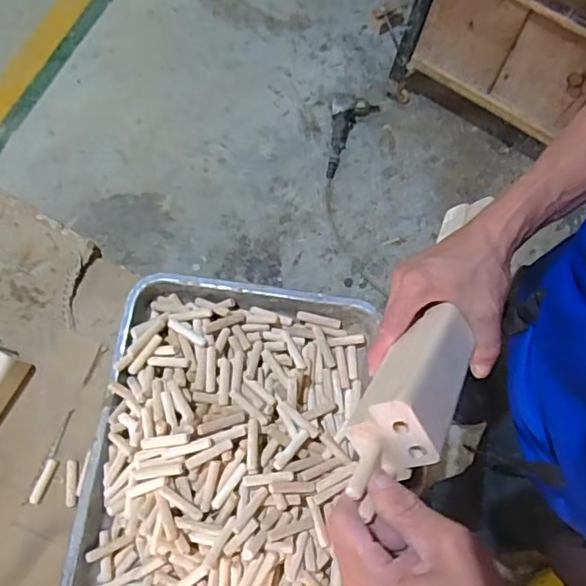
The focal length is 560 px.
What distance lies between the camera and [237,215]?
5.002 ft

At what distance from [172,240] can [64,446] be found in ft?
3.106

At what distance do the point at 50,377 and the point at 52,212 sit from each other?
97.7 centimetres

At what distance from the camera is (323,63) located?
165.3 cm

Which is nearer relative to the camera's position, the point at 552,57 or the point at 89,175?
the point at 552,57

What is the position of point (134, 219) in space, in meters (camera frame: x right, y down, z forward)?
(-0.433, -0.201, 1.543)

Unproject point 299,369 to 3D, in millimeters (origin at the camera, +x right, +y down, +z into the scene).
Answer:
(7, 83, 599)

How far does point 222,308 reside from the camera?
62.5 cm

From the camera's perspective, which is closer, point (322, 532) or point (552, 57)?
point (322, 532)

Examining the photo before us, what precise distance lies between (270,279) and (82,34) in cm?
94.4

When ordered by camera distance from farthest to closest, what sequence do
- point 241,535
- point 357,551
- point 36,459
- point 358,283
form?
point 358,283
point 36,459
point 241,535
point 357,551

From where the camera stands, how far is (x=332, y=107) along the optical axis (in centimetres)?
158.6

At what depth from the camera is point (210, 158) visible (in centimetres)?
157.4

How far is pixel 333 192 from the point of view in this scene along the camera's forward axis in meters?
1.551

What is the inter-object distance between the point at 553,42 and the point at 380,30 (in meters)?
0.599

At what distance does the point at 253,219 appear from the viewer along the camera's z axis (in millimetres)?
1517

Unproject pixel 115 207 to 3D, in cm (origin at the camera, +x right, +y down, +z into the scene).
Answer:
(-48.4, -23.1, 153.6)

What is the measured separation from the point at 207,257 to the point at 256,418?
97.5 cm

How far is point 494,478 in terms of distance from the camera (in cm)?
65.1

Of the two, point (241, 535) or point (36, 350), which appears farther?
point (36, 350)

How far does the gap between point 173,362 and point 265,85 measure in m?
1.245

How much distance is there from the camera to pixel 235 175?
1.566m

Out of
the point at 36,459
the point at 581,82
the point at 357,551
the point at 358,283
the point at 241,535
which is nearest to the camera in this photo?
the point at 357,551
